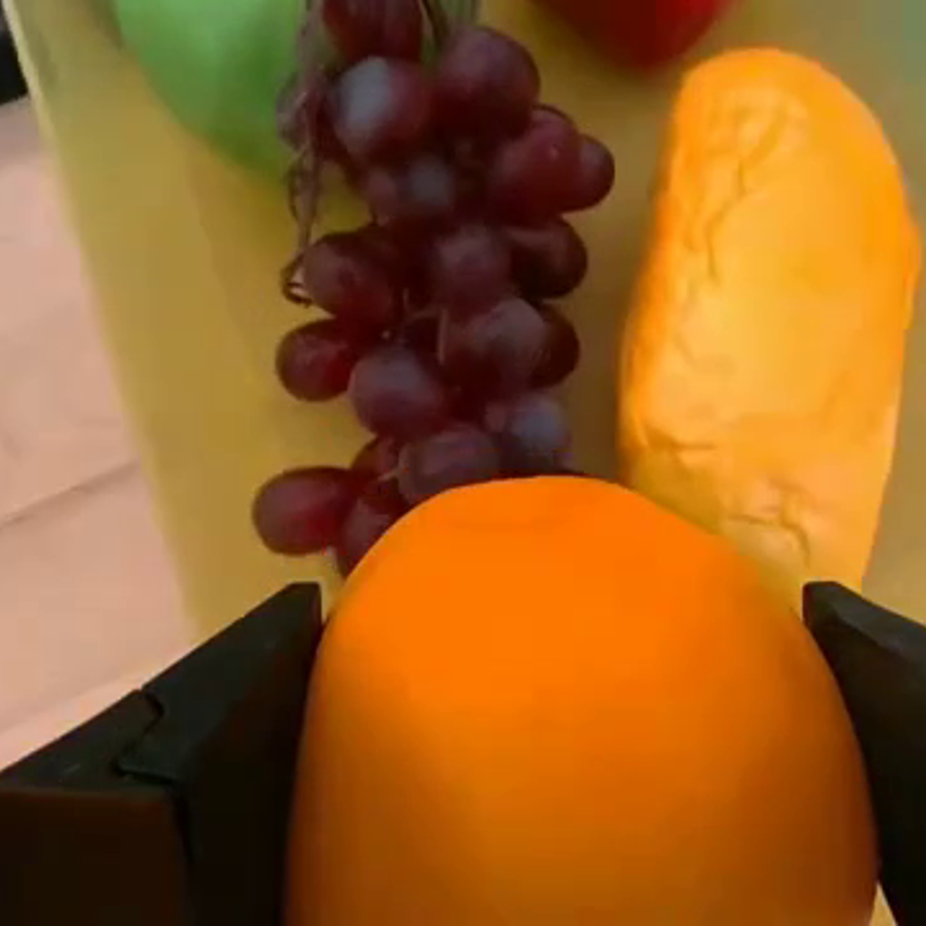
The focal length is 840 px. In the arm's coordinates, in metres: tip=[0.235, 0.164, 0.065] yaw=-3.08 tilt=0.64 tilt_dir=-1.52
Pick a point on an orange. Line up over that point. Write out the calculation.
Orange: pixel (585, 708)
Where the gripper would land: (574, 617)
Offset right in the picture ≈ -0.002 m
Offset up in the picture ≈ -0.012 m
Picture right, in the arm's axes = (cos(yaw), sin(yaw)) = (cos(-3.08), sin(-3.08)) = (-0.998, -0.062)
Picture up, in the arm's axes = (-sin(yaw), cos(yaw)) = (0.062, -0.998)
Move = offset right × picture right + offset up × picture up = -0.002 × (-0.998, -0.062) + (-0.012) × (0.062, -0.998) = (0.001, 0.012) m
New position = tip + move = (0.235, 0.164) + (0.001, 0.012) = (0.236, 0.176) m
Distance to move = √(0.001² + 0.012²) = 0.012 m
Lined up to begin with (within 0.02 m)? 0.012 < 0.02, so yes
